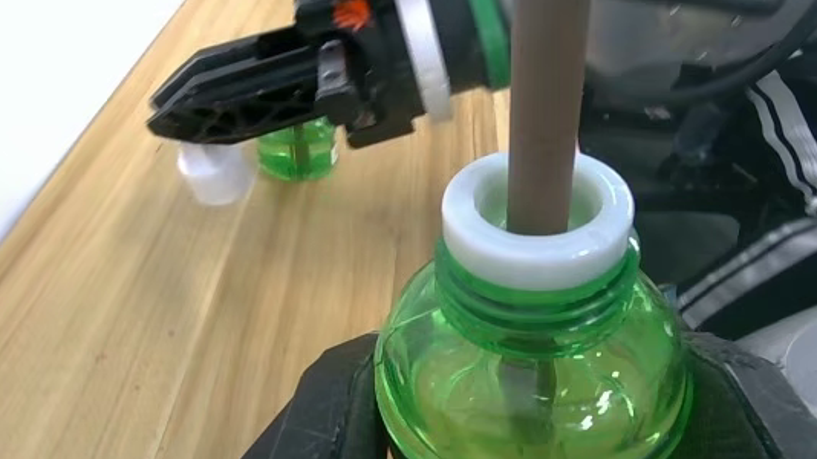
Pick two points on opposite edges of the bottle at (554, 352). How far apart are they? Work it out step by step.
Physical size ≈ 4.0 cm
Opposite edges: (381, 411), (671, 314)
Size in pixels = √((671 - 381)² + (411 - 314)²) = 306 px
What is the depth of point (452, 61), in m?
0.200
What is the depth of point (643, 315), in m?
0.076
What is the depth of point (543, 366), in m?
0.070
